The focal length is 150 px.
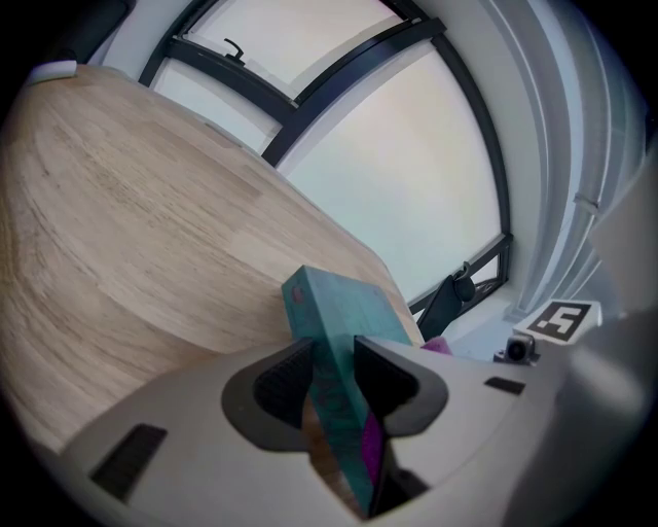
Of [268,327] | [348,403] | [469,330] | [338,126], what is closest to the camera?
[348,403]

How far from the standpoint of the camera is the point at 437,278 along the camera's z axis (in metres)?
1.265

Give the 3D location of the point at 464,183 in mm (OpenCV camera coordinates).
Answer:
(846, -506, 733)

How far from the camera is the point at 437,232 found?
0.951 meters

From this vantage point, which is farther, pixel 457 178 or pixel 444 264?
pixel 444 264

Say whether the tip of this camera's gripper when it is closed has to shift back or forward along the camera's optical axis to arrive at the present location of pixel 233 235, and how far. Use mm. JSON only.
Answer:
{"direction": "forward", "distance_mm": 29}

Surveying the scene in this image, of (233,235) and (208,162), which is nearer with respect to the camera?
(233,235)

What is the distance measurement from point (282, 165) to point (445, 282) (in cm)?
99.9

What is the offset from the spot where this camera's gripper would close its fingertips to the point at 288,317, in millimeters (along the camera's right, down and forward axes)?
(-44, -7, 18)

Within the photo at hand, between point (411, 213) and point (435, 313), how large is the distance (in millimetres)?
596

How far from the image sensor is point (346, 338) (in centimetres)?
10.9

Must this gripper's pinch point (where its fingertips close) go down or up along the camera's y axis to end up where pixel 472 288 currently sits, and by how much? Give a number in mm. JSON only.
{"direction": "down", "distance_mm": 105}

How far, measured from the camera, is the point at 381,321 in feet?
0.460

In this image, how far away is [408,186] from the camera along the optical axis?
2.476ft

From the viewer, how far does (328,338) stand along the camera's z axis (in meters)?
0.102

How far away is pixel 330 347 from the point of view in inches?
3.90

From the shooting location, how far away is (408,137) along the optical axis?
59.2cm

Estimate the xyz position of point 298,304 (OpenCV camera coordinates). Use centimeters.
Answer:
(-2.6, 3.3, 12.4)

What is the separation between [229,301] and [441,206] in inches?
44.90

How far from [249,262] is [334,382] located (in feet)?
0.404

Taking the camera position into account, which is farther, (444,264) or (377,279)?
(444,264)

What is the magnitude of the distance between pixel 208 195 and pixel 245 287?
119mm

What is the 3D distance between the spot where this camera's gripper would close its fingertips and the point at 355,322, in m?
0.018

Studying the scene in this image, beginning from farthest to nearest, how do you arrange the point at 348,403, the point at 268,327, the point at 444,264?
the point at 444,264, the point at 268,327, the point at 348,403

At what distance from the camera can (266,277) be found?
0.461 ft

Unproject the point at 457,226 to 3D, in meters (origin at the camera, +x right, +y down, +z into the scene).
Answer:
(0.926, -0.269, 0.933)

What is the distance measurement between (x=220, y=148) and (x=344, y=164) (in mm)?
598
